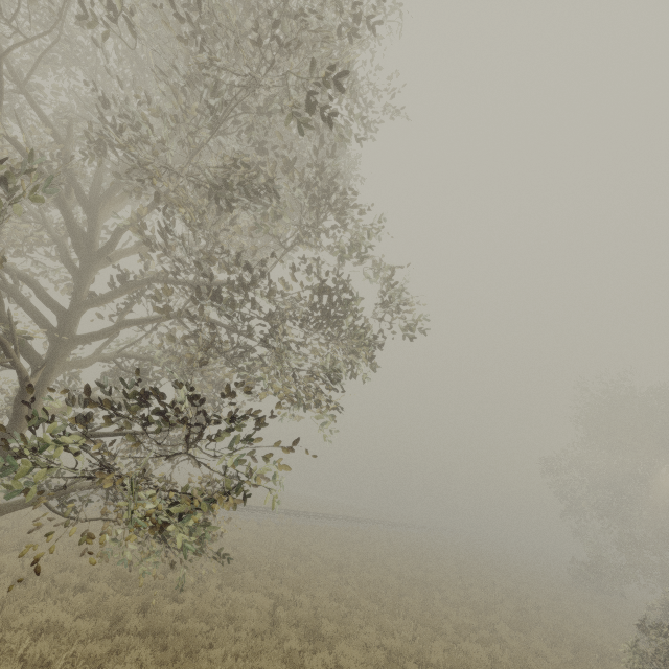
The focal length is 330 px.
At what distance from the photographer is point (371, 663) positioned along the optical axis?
9594 mm

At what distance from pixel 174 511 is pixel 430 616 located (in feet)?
49.3

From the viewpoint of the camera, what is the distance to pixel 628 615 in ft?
77.9

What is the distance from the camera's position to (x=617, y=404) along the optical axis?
30.5m

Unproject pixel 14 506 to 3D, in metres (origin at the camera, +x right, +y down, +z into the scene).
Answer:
(-6.68, 3.59, 6.98)

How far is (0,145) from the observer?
6.77 meters

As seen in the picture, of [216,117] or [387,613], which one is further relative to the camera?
[387,613]

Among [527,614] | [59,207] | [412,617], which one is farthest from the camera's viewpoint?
[527,614]

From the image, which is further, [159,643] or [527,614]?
[527,614]

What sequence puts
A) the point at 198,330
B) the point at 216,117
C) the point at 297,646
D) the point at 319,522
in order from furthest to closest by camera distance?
the point at 319,522 → the point at 297,646 → the point at 198,330 → the point at 216,117

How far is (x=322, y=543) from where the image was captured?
2286 centimetres

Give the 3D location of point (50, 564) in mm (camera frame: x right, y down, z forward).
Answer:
(-8849, 7187, 10430)

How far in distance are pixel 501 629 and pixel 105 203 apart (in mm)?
21952

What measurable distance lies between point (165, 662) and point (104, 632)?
239 cm

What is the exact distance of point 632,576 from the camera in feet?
81.4

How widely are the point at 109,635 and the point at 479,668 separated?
1084cm

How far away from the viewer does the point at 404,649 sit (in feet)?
34.6

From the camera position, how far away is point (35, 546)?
168 inches

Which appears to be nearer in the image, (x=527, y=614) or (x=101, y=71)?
(x=101, y=71)

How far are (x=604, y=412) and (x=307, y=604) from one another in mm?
33603
